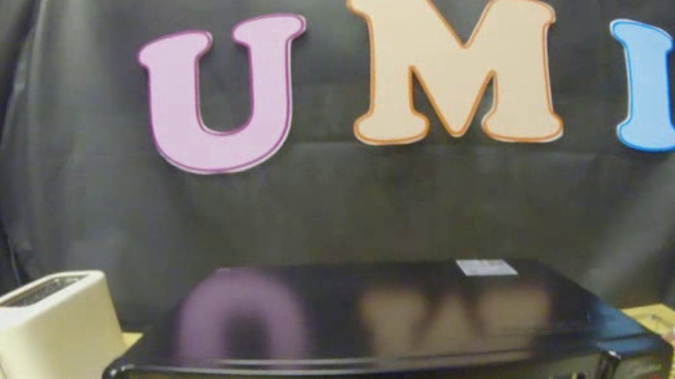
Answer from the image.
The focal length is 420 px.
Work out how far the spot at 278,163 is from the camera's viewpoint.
0.686 m
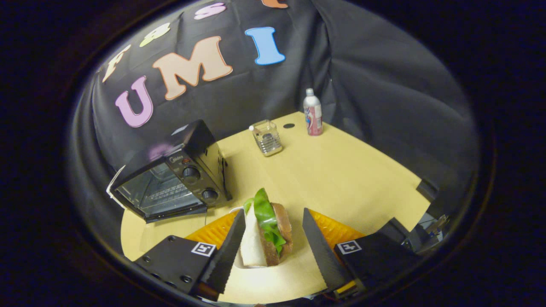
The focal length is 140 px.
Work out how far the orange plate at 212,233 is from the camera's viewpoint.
0.086 m
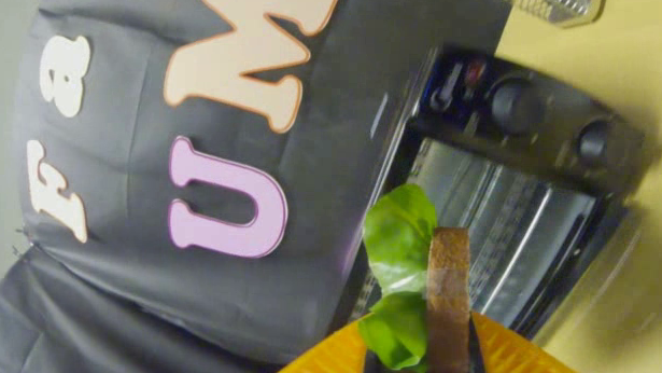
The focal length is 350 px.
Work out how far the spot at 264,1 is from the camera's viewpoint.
0.594 m
